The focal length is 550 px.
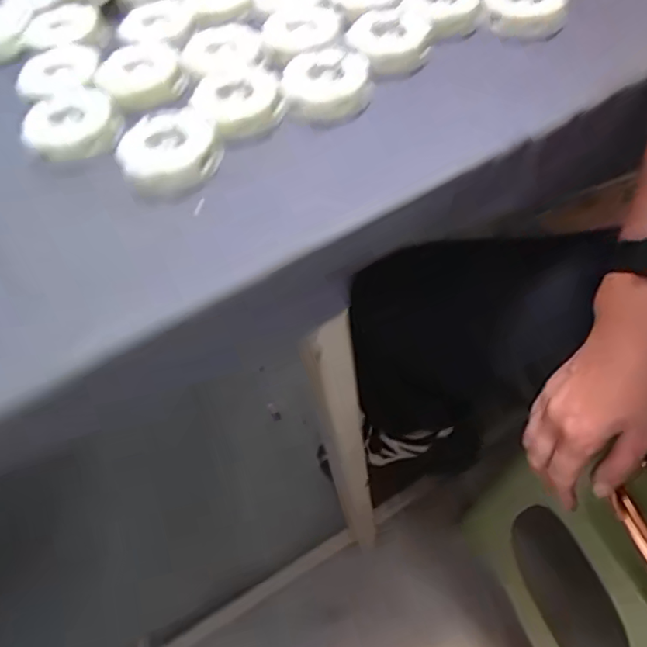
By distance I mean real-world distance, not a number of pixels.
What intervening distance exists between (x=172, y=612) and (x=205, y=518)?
0.503 feet

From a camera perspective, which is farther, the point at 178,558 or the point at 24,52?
the point at 178,558

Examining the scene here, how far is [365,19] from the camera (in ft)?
1.412

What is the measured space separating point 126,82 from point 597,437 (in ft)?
1.350

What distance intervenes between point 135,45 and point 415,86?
22.0 centimetres

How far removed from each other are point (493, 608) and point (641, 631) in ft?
1.215

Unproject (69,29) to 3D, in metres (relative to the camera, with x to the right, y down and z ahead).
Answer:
(-0.218, -0.252, 0.474)

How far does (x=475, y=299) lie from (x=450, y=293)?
0.028m

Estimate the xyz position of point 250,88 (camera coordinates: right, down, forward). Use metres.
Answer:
(-0.050, -0.162, 0.380)

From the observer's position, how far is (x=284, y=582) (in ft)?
2.690

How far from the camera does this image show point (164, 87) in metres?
0.411

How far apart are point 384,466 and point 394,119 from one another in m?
0.617

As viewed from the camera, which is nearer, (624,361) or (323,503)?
(624,361)

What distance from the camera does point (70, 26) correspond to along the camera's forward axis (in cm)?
47.5

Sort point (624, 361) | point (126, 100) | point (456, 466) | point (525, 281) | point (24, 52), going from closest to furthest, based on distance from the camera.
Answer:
point (624, 361) → point (126, 100) → point (24, 52) → point (525, 281) → point (456, 466)

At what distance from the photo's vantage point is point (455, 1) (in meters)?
0.439

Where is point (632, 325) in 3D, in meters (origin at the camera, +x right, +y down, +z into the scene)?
(0.200, 0.001, 0.358)

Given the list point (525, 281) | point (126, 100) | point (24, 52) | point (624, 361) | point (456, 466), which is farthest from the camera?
point (456, 466)

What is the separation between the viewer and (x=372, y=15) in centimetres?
43.3

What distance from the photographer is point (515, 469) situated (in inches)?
24.56

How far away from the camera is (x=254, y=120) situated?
0.375 metres

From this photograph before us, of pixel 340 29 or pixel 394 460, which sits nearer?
pixel 340 29

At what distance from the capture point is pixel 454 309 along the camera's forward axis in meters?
0.613
